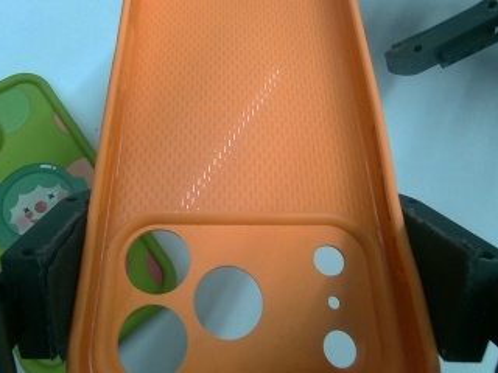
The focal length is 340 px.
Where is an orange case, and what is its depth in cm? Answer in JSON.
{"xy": [237, 156], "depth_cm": 8.7}
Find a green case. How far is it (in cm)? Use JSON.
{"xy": [0, 163], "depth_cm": 17.1}
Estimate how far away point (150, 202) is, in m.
0.081
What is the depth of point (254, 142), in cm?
8.9
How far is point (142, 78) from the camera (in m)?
0.097
